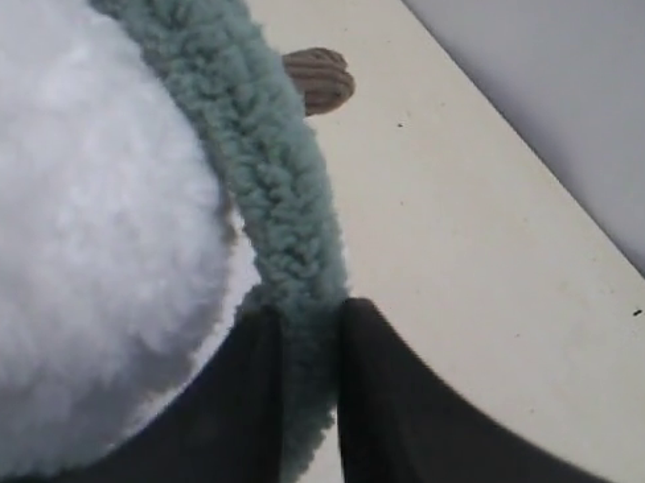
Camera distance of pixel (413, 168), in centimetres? I'd estimate 36.1 centimetres.
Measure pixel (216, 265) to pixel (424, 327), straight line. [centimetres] 24.1 centimetres
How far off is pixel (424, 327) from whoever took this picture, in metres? Pixel (424, 327) sits about 0.340 metres away.
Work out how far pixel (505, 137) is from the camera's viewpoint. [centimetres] Looks like 39.9 centimetres.
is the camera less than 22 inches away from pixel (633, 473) yes
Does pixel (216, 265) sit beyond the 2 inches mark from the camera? yes
